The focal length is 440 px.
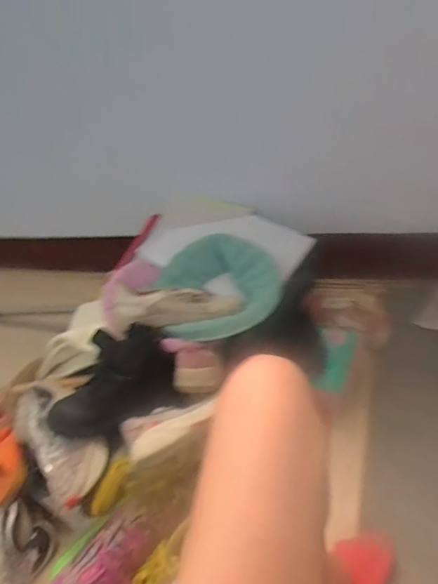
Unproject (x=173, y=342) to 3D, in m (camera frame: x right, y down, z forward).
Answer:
(-0.093, 0.103, 0.886)

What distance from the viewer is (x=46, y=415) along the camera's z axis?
880 mm

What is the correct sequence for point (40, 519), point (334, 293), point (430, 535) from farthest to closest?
point (334, 293)
point (40, 519)
point (430, 535)

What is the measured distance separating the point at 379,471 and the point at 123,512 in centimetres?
52.9

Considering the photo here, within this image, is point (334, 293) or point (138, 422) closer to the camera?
point (138, 422)

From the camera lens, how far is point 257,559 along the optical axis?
1.452ft

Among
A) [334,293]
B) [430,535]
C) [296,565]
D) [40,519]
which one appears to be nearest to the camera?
[296,565]

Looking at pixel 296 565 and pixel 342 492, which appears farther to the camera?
pixel 342 492

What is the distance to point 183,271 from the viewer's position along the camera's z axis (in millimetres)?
1039

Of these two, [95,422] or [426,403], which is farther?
[426,403]

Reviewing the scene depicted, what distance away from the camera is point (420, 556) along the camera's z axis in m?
0.805

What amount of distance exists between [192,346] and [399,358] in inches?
19.72

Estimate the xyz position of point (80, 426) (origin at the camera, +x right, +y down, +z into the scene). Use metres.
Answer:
(-0.271, 0.263, 0.859)

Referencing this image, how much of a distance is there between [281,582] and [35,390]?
2.250ft

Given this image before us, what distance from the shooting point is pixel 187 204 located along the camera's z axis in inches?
46.85

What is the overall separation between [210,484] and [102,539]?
19.52 inches

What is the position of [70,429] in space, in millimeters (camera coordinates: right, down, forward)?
(-292, 270, 864)

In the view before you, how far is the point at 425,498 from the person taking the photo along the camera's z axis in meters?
0.876

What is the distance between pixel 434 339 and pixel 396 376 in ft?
0.457

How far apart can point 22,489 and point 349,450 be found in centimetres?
71.7

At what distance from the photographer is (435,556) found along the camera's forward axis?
0.802m

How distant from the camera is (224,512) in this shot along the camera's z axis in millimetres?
459

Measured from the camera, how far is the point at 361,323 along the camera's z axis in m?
1.131
